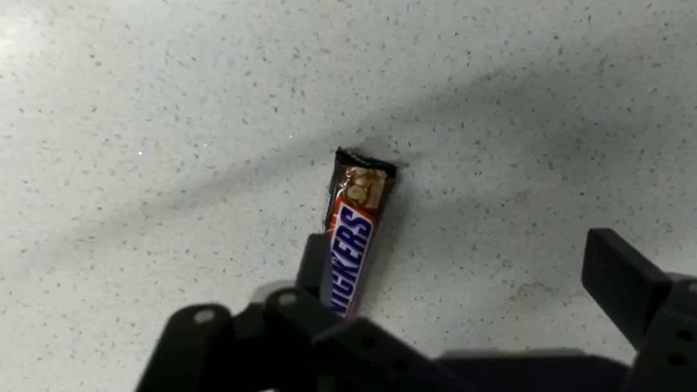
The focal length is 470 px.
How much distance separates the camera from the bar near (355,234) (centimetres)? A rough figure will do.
Approximately 25 cm
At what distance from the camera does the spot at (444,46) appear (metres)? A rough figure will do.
Approximately 0.24 m
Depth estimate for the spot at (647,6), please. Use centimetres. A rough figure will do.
Approximately 23 cm
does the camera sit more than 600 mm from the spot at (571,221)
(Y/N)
N
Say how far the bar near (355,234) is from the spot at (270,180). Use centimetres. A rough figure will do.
Approximately 6 cm
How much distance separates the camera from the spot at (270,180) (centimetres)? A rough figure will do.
Approximately 26 cm
